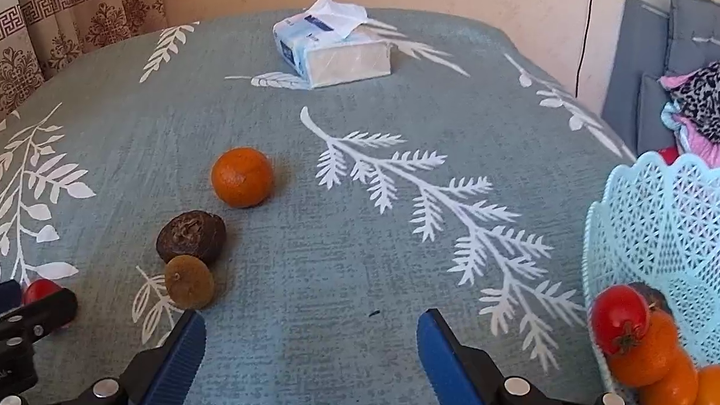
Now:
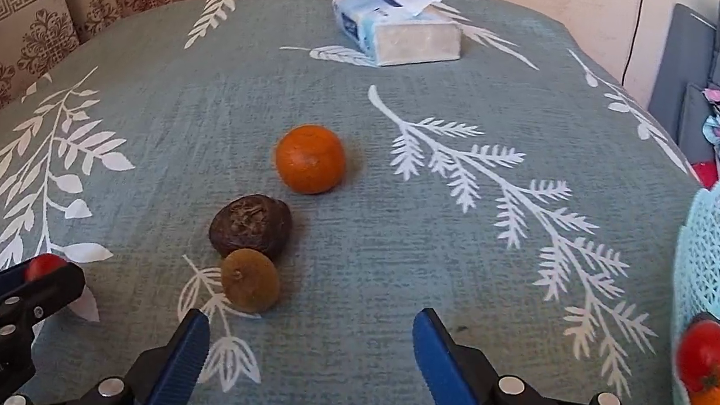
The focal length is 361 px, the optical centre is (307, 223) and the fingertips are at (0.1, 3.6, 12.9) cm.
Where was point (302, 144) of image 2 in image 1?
[233, 164]
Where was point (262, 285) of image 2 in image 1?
[197, 284]
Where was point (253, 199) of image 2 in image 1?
[191, 214]
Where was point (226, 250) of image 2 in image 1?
[168, 258]
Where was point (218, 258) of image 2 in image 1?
[164, 267]
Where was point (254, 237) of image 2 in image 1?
[191, 246]
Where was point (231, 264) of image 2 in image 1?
[171, 268]
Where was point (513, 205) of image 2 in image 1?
[430, 202]
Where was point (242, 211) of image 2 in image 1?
[181, 224]
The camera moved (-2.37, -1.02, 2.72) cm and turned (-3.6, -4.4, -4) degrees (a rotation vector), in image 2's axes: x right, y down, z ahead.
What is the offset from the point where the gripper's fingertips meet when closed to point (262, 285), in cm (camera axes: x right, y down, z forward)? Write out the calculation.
Match in image 1: (197, 284)
Lens distortion: too large to triangulate
Depth ~ 14.7 cm
Right of the camera = (x - centre x) * depth / focal length = (262 - 307) * 14.7 / 361 = -1.8 cm
Down from the camera = (y - centre y) * depth / focal length = (285 - 223) * 14.7 / 361 = 2.5 cm
Offset = (right, down, depth) - fingertips = (-1.8, 2.5, 14.7) - (0.1, 3.6, 12.9) = (-1.9, -1.1, 1.8) cm
Between the fingers? no
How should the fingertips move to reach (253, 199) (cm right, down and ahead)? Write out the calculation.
Match in image 1: (191, 214)
Lens distortion: too large to triangulate
Depth ~ 17.9 cm
Right of the camera = (x - centre x) * depth / focal length = (253 - 307) * 17.9 / 361 = -2.7 cm
Down from the camera = (y - centre y) * depth / focal length = (199 - 223) * 17.9 / 361 = -1.2 cm
Offset = (right, down, depth) - fingertips = (-2.7, -1.2, 17.9) - (0.1, 3.6, 12.9) = (-2.8, -4.8, 5.0) cm
Between the fingers? no
